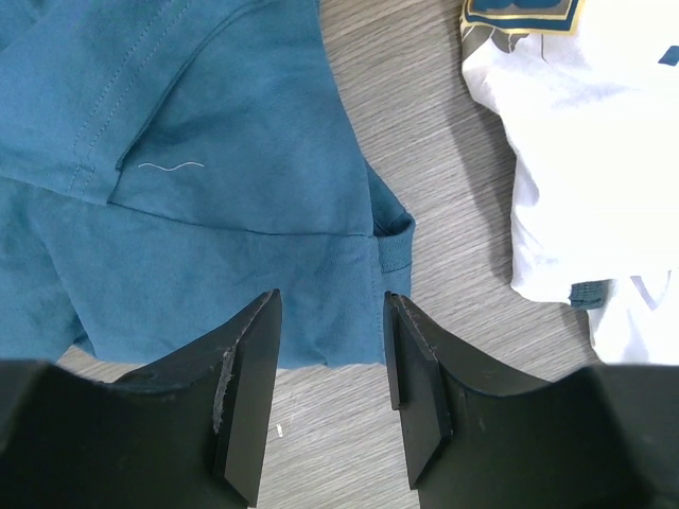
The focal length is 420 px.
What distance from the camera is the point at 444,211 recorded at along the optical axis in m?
0.23

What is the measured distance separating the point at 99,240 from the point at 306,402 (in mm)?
145

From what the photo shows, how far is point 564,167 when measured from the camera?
0.565 ft

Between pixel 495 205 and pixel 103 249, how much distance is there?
0.21 meters

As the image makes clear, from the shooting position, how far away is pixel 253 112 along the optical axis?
7.88 inches

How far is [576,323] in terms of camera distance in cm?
24.7

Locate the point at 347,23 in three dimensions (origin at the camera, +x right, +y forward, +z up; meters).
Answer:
(0.003, 0.208, 0.116)

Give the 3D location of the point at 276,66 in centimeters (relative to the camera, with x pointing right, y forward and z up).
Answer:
(-3.0, 19.4, 8.8)

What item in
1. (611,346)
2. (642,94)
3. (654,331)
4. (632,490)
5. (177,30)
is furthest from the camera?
(611,346)

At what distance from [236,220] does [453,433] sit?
0.17 metres

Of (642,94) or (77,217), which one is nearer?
(642,94)

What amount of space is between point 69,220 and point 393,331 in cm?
17.6

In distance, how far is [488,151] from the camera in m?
0.23

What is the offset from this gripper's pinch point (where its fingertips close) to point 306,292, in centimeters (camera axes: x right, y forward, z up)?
(-1.5, 6.7, -0.2)

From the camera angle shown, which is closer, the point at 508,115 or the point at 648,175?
the point at 648,175

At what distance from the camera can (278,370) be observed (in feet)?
0.80

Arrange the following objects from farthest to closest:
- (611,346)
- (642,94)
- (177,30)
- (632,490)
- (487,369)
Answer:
(611,346)
(177,30)
(642,94)
(487,369)
(632,490)

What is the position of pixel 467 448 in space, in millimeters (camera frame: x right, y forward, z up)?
(19, 63, -29)

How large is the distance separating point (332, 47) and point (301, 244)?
0.333 ft

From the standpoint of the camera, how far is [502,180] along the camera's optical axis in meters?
0.23

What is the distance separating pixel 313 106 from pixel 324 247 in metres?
0.07

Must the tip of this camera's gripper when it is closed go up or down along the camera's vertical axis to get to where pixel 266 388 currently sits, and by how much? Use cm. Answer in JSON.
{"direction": "down", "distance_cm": 2.1}

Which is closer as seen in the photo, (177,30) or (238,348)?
(238,348)

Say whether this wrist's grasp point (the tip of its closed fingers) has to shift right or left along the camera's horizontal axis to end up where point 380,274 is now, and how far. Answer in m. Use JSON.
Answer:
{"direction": "right", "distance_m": 0.023}

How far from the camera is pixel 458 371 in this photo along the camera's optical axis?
7.7 cm

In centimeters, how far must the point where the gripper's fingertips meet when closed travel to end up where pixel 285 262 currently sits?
7.2

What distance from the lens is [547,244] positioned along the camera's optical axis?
7.62 inches
